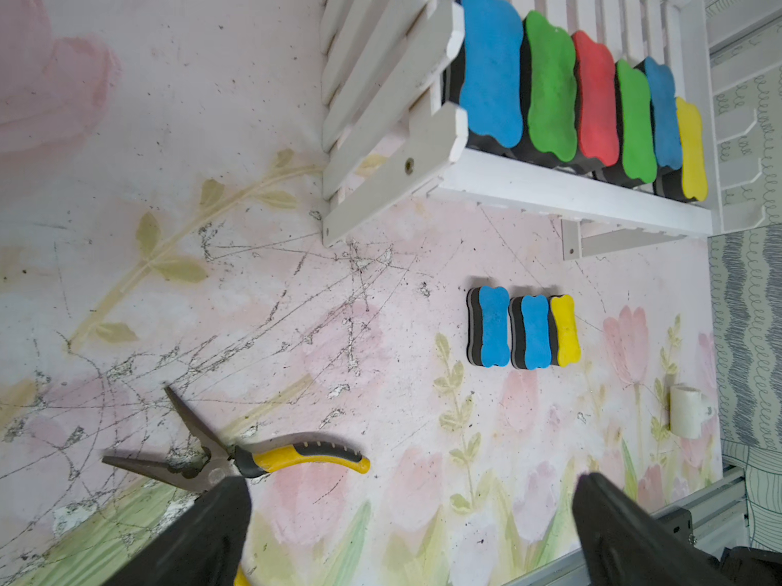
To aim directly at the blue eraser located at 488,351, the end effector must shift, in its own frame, down.
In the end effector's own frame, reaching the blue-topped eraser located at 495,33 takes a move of 4.0cm right, 12.0cm up and 13.9cm forward.
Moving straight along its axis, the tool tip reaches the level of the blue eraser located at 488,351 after 20.4cm.
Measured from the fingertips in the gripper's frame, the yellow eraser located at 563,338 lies 16.3cm right, 11.4cm down and 25.0cm forward.
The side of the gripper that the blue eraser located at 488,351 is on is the right.
